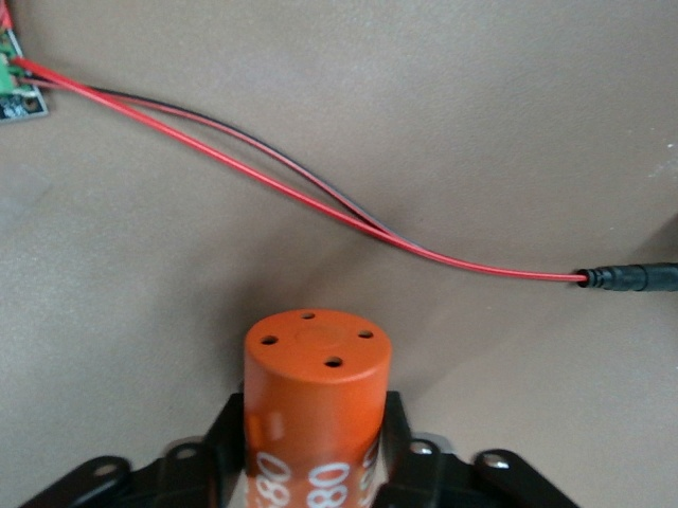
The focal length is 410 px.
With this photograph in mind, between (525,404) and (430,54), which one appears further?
(525,404)

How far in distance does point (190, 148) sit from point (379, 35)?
67mm

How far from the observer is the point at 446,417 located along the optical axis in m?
0.172

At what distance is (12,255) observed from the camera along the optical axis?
5.02 inches

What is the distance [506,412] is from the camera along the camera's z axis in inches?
6.91

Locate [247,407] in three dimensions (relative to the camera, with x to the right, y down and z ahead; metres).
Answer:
(-0.029, 0.046, 0.127)

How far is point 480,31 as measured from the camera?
126 mm

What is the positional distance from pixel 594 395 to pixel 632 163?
10.0 centimetres

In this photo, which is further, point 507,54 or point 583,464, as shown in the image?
point 583,464

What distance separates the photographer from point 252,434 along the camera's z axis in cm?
12.4

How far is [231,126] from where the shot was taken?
12.5cm

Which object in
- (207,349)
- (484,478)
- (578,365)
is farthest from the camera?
(578,365)

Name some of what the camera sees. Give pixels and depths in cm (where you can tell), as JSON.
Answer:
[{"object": "orange cylinder", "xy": [315, 409], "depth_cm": 11.2}, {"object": "red-black wires", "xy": [318, 196]}]

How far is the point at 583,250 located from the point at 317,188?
0.341ft

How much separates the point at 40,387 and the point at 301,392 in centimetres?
10.0

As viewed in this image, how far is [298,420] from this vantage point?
0.114 meters

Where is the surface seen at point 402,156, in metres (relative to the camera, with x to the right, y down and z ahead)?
(0.020, -0.034, 0.135)

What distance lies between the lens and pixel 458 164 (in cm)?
13.8
